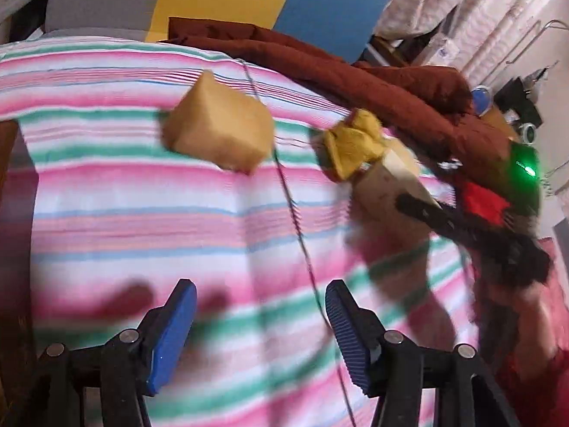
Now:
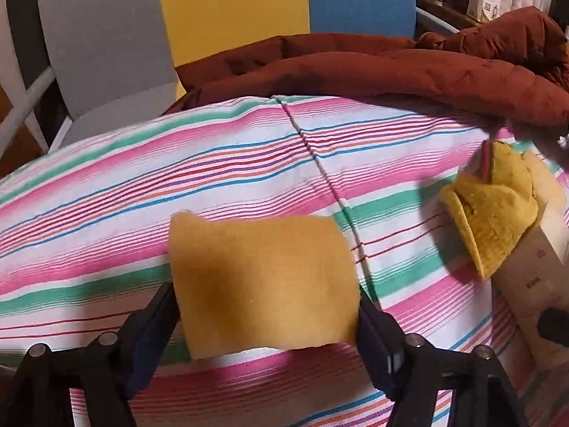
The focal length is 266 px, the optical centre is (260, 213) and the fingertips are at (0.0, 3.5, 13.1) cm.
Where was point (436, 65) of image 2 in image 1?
[347, 73]
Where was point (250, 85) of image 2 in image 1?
[223, 46]
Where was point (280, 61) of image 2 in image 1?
[246, 40]
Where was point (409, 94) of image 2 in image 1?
[324, 86]
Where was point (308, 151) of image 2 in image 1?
[253, 90]
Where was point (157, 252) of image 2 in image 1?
[157, 105]
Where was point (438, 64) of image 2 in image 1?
[349, 73]
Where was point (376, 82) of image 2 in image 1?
[305, 71]
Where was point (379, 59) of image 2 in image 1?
[312, 58]
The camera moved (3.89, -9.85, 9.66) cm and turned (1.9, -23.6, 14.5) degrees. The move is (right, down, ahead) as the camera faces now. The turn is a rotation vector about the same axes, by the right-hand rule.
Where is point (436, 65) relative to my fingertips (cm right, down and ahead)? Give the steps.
Same point in image 1: (347, 73)
Lens distortion: noticeable, but triangulation still works here
Without the rotation = (347, 73) rotated by (-1.9, 23.6, -14.5) degrees = (441, 18)
Parallax in y = 18 − 65 = -47 px
Pixels from centre = 18 − 213 = -195 px
Depth = (focal length × move down − pixels from centre × move ahead) ÷ parallax = (266 × (-9.85) − (-195) × 9.66) ÷ (-47) = (-2620.1 − (-1883.7)) ÷ (-47) = -736.4 ÷ (-47) = 15.7 cm
Right of the camera ≈ 14.4 cm
Down from the camera ≈ -12.0 cm
From the fingertips = (right, down, depth) − fingertips = (14.4, -12.0, 15.7) − (0.0, 3.5, 13.1) = (14.4, -15.5, 2.6) cm
Between the fingers? no
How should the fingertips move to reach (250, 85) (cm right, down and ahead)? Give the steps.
Same point in image 1: (223, 46)
Lens distortion: too large to triangulate
Depth by eye ≈ 24.0 cm
Right of the camera ≈ -1.0 cm
Down from the camera ≈ -12.6 cm
From the fingertips = (right, down, depth) − fingertips = (-1.0, -12.6, 24.0) − (0.0, 3.5, 13.1) = (-1.0, -16.1, 10.9) cm
Between the fingers? no
